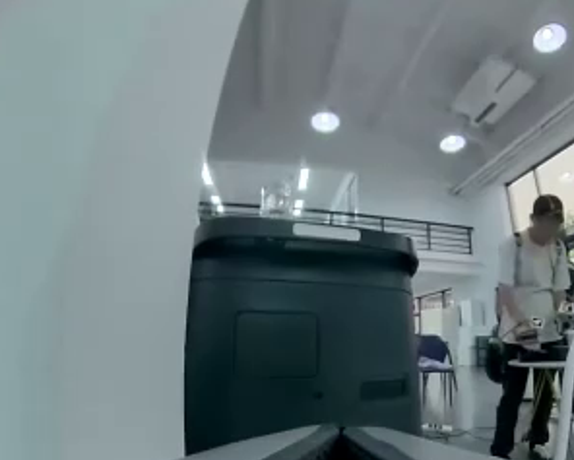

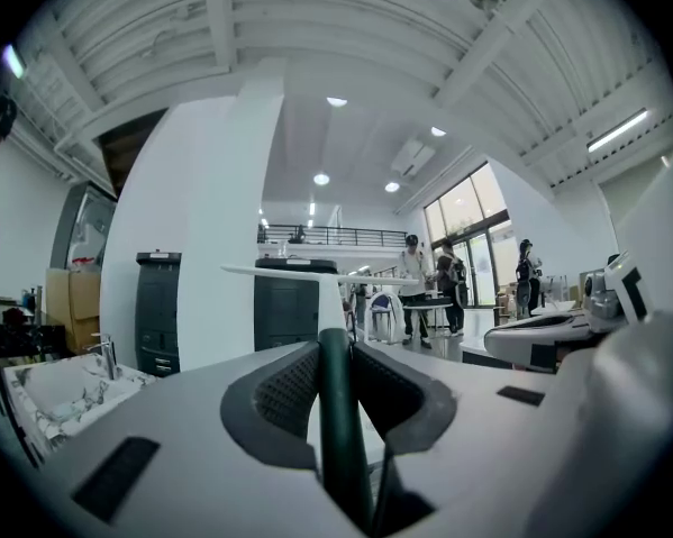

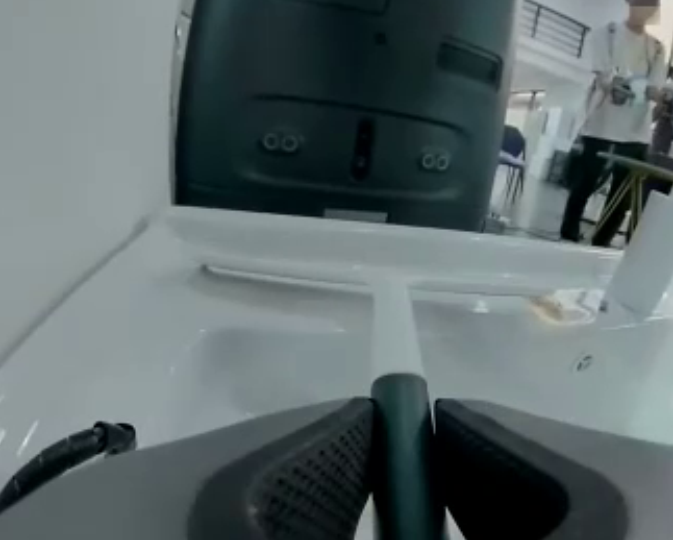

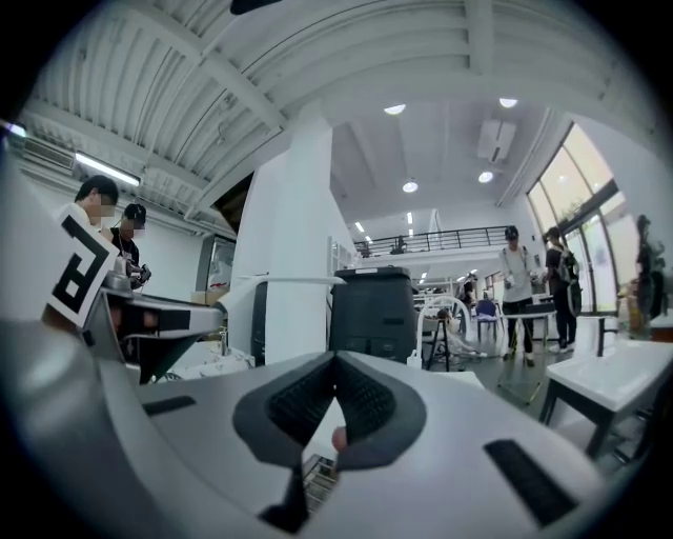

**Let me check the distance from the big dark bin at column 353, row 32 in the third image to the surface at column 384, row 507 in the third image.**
0.47 metres

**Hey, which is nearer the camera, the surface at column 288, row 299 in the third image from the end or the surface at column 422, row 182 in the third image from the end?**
the surface at column 288, row 299 in the third image from the end

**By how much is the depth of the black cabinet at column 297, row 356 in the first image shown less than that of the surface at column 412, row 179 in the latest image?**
4.21 metres

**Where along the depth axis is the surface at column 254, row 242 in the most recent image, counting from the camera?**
1.35 metres

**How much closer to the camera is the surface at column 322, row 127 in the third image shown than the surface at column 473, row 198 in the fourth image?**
4.02 metres

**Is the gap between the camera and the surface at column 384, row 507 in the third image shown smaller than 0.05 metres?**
no

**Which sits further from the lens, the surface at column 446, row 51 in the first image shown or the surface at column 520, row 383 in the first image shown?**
the surface at column 446, row 51 in the first image shown

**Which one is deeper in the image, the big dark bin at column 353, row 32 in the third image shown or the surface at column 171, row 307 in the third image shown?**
the big dark bin at column 353, row 32 in the third image shown

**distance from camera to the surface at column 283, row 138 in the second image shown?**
3.99 metres

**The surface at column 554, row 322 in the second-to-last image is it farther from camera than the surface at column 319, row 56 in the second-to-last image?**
no

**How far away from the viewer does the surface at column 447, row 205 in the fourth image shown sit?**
4.85 metres

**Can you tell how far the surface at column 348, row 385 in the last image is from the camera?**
0.09 metres

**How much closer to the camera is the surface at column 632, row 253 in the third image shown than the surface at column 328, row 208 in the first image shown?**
6.12 metres

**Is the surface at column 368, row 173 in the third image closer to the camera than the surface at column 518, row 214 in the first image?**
yes

